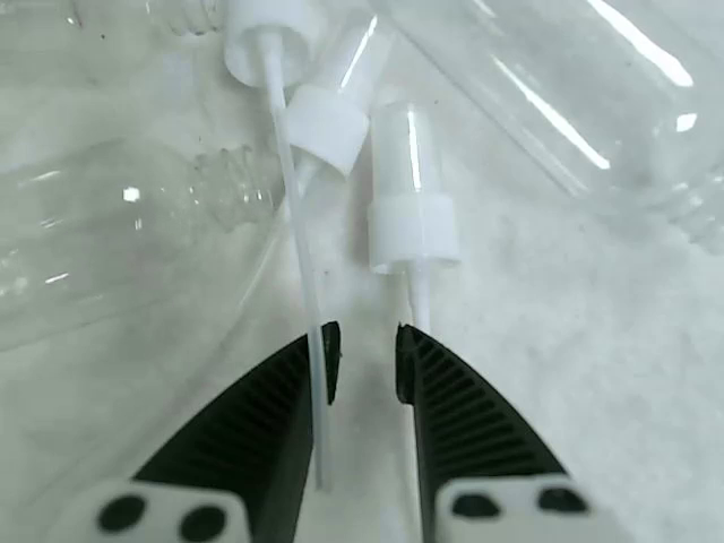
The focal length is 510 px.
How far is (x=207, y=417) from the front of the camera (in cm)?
9.5

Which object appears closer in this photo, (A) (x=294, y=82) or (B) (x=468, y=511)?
(B) (x=468, y=511)

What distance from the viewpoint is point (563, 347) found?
0.413ft

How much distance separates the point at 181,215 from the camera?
140 mm

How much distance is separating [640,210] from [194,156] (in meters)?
0.119

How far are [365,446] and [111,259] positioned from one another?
8.6cm

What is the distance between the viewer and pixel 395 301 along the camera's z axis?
0.133 metres

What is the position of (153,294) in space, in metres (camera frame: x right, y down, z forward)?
(-0.061, 0.006, 0.141)

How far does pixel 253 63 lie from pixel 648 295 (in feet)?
0.392

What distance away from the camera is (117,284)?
14.1cm

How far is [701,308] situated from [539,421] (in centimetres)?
4.7

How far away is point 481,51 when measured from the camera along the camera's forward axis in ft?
0.447

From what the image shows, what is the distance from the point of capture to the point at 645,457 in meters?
0.121

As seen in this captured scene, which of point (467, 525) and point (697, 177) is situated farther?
point (697, 177)

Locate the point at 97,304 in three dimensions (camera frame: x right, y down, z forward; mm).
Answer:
(-77, 9, 142)

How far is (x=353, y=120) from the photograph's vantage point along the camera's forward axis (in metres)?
0.130

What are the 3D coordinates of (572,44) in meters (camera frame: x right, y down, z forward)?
(0.052, -0.059, 0.133)

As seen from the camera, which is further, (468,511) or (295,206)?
(295,206)

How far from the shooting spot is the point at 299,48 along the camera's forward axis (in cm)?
13.9

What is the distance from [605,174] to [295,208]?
0.080 m

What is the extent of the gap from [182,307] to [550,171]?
0.104 m
